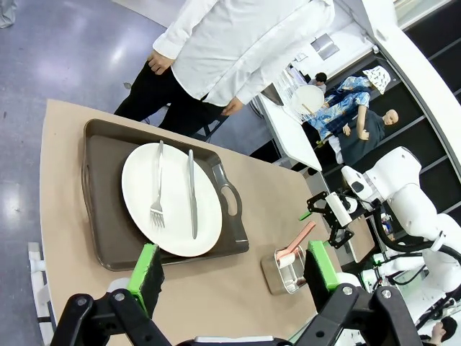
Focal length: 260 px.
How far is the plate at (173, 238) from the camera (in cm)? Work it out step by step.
Physical size: about 25.1 cm
Edge pixels: (136, 149), (207, 251)
Apparent size = sqrt((207 - 136)^2 + (251 - 149)^2) = 124 px
Depth = focal length * physical size / apparent size = 260 * 25.1 / 124 = 52.6 cm
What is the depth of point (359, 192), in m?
0.54
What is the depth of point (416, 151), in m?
3.59
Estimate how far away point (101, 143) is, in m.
0.47
